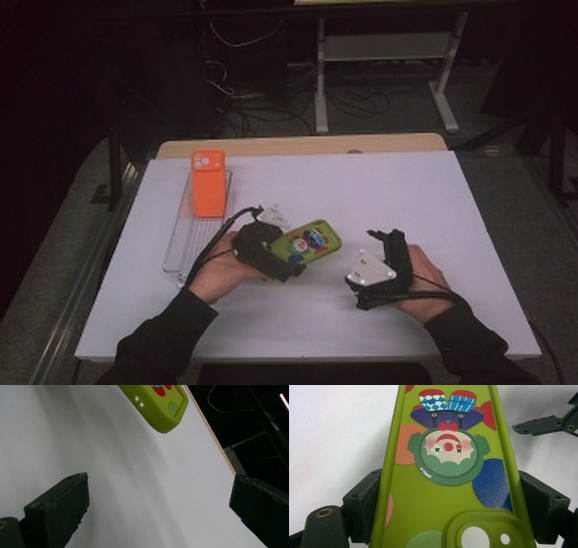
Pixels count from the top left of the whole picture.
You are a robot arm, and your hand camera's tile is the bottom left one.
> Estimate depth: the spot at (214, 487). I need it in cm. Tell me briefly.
Seen from the camera, the spot at (214, 487) lies at a depth of 28.0 centimeters.
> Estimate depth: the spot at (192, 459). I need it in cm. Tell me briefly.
Seen from the camera, the spot at (192, 459) lies at a depth of 27.0 centimeters.
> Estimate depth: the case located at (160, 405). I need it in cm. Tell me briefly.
Seen from the camera, the case located at (160, 405) lies at a depth of 9.1 centimeters.
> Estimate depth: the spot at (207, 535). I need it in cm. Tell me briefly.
Seen from the camera, the spot at (207, 535) lies at a depth of 21.0 centimeters.
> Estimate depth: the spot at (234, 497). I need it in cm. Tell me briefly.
Seen from the camera, the spot at (234, 497) lies at a depth of 8.5 centimeters.
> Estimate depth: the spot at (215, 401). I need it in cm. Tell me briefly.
Seen from the camera, the spot at (215, 401) lies at a depth of 144.7 centimeters.
